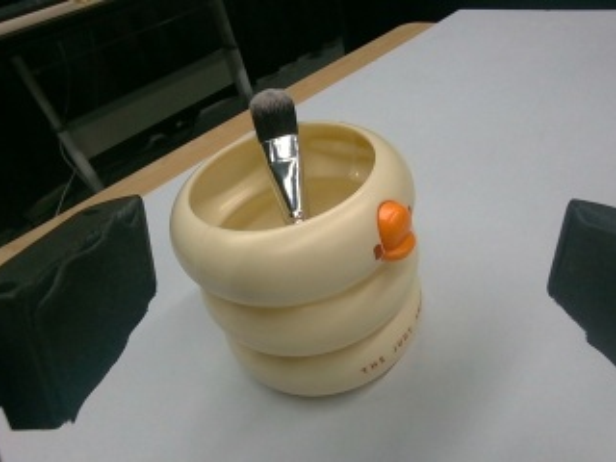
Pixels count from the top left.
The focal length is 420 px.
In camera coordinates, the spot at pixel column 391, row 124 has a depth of 39.3 centimetres.
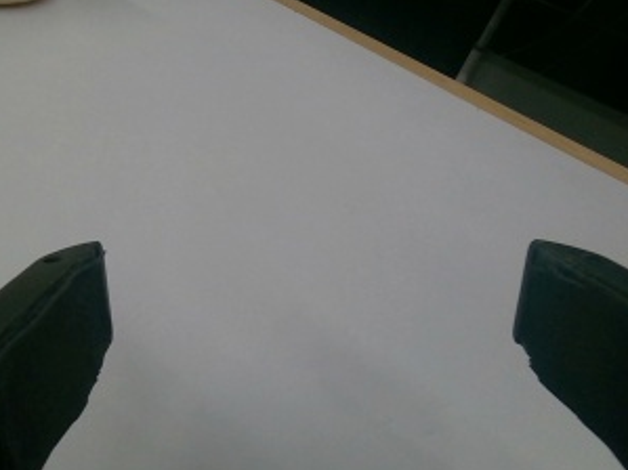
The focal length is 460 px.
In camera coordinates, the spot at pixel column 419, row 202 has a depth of 27.8 centimetres.
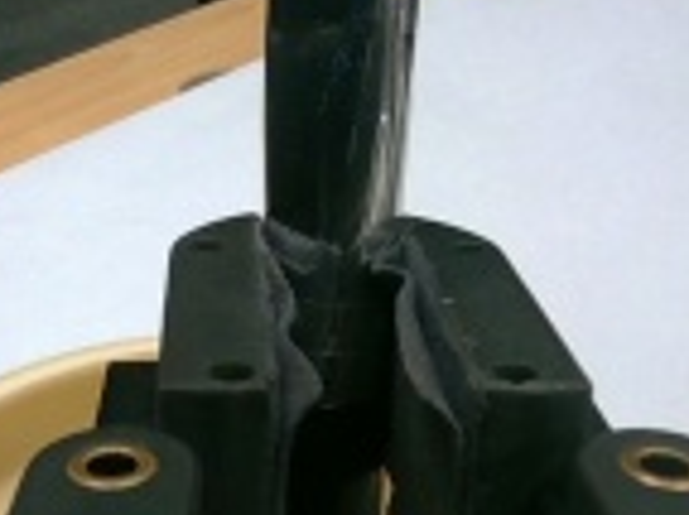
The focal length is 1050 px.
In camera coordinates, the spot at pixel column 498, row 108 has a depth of 44.0 centimetres.
